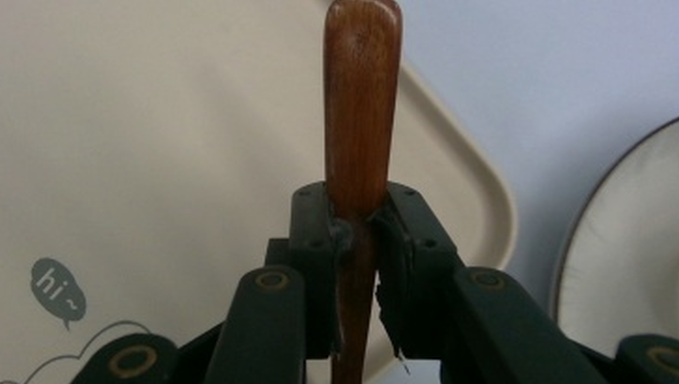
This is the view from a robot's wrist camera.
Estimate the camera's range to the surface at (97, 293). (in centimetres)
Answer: Close to 17.5 centimetres.
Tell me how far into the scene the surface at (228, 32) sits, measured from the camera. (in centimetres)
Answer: The camera is 18.9 centimetres from the surface at (228, 32).
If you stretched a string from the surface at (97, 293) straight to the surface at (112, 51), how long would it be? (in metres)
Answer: 0.113 metres or so.
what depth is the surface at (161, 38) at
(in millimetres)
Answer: I'd estimate 187 millimetres.
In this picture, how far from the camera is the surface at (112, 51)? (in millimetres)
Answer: Looks like 186 millimetres.
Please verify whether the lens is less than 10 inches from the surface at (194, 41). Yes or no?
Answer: yes
